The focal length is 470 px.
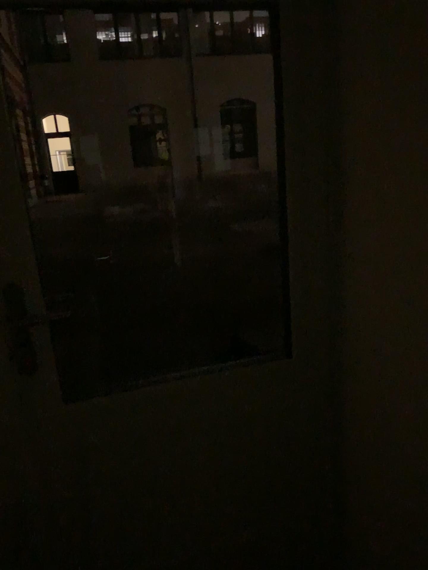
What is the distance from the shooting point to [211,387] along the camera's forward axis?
1.28 meters

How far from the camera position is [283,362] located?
1.32 m

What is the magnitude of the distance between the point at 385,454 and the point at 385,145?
2.55 ft

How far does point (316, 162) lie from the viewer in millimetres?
1173

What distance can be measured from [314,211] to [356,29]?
43 cm

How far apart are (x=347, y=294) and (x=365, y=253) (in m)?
0.16

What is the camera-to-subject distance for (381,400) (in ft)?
3.99

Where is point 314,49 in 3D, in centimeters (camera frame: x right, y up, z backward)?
(24, 55, -112)

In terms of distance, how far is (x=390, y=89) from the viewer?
3.30 ft

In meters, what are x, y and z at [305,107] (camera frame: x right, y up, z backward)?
(0.22, 0.41, -1.12)

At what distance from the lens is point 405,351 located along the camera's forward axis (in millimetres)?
1069

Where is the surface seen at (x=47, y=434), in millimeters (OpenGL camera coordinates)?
(-416, -389, -1183)

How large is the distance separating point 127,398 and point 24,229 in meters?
0.49

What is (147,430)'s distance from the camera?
127 centimetres

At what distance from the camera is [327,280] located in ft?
4.27

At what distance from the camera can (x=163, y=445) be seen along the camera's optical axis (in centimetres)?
129
